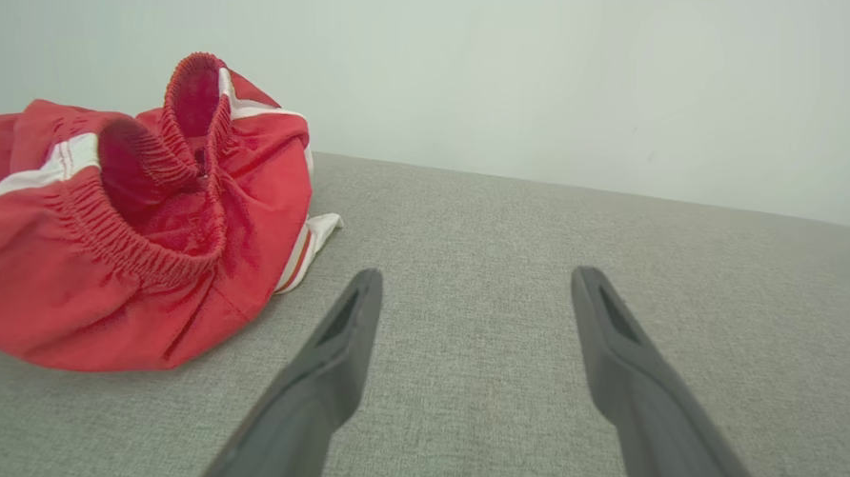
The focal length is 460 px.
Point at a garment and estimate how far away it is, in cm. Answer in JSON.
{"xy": [83, 233], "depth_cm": 18.0}
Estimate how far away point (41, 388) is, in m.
0.209
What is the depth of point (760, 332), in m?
0.297
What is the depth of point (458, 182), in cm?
44.7
